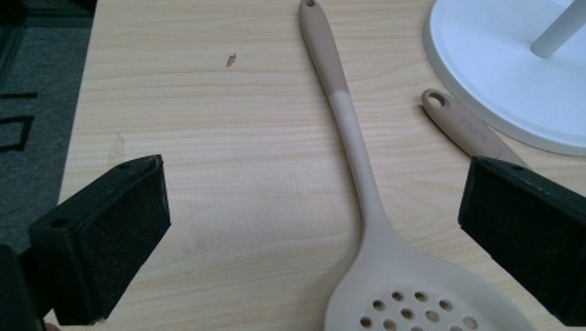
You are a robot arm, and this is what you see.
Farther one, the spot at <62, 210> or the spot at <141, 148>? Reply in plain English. The spot at <141, 148> is further.
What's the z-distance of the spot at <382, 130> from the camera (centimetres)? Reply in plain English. It's about 22.9 centimetres away.
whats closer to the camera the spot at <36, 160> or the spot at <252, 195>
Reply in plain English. Pretty sure it's the spot at <252, 195>.
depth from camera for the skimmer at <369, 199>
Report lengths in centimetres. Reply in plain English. Maybe 19.0 centimetres.
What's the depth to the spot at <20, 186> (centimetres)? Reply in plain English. Depth: 80.1 centimetres.
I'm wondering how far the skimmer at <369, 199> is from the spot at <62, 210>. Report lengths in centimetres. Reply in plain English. Just about 16.1 centimetres.
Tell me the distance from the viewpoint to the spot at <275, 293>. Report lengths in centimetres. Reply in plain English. That's 17.1 centimetres.
